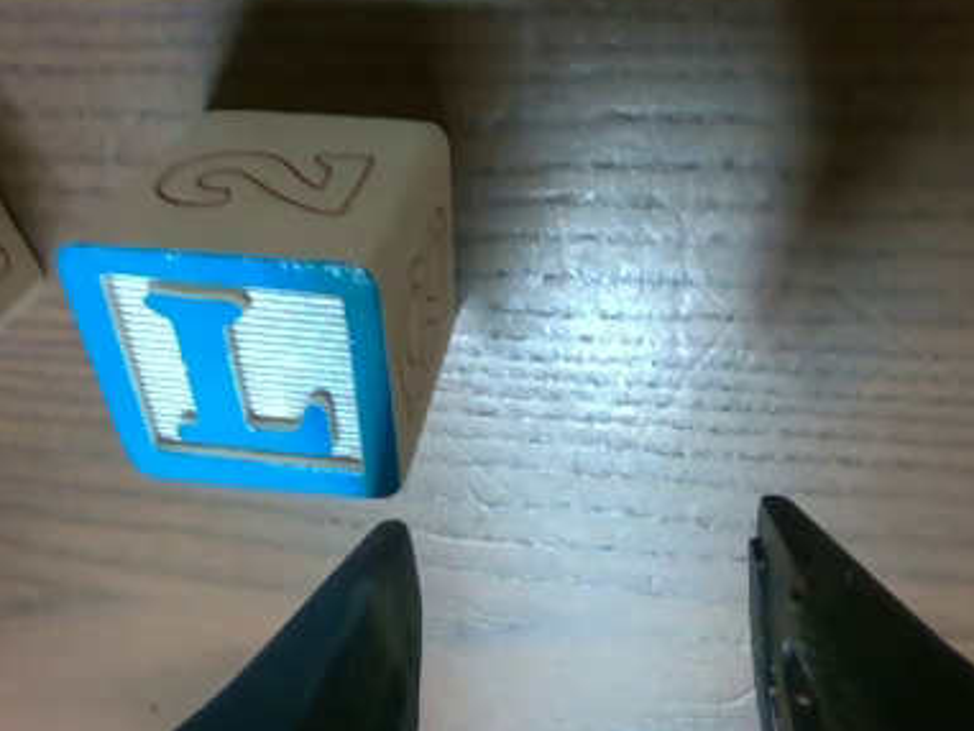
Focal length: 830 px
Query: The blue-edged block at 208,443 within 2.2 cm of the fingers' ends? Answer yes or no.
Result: no
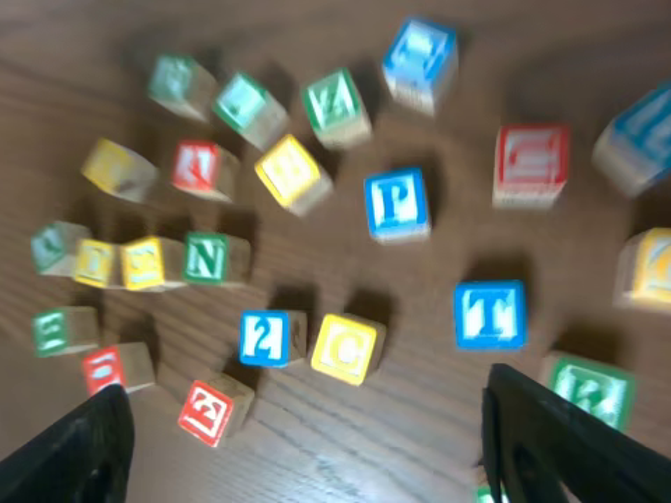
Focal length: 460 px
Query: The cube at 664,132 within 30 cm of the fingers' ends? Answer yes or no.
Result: yes
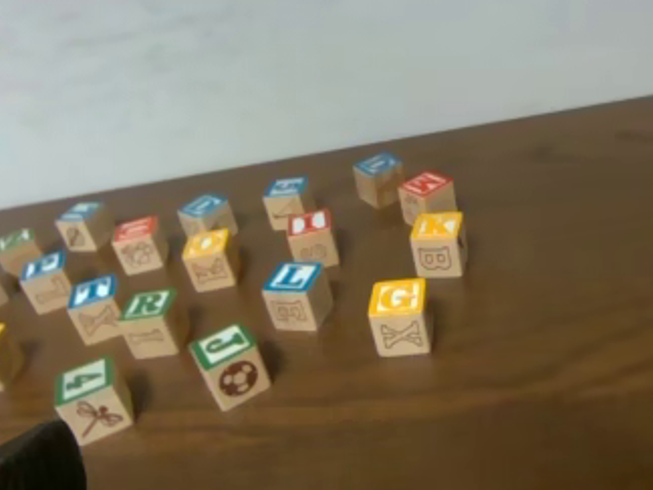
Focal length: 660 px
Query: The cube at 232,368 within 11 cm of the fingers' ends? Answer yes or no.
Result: no
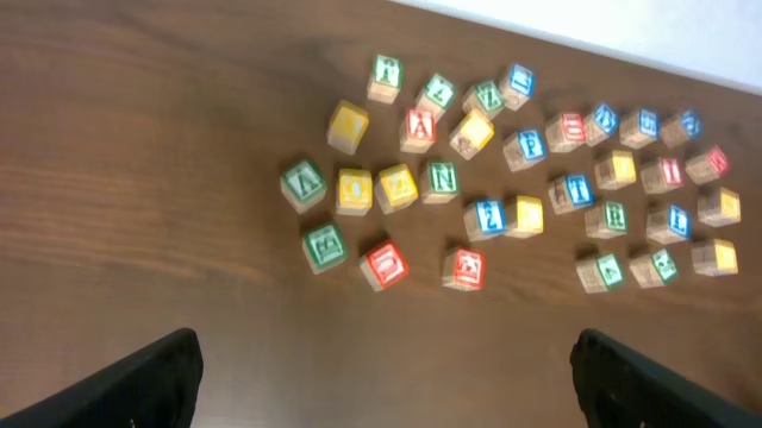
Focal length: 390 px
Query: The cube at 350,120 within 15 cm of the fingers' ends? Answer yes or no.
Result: no
